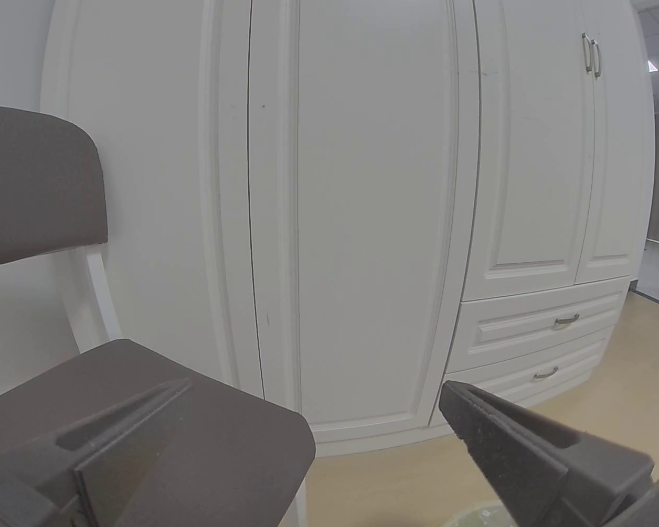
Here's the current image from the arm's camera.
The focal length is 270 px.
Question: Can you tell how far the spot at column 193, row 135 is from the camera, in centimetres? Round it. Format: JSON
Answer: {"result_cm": 36}

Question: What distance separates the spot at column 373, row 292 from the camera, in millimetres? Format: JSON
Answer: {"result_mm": 482}

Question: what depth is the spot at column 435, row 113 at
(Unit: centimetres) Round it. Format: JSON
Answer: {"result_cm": 40}

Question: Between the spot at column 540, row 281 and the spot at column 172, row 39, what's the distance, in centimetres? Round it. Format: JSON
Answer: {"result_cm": 88}

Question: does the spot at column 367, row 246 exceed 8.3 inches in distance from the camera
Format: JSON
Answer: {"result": true}

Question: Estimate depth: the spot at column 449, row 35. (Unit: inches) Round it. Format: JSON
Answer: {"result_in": 14}

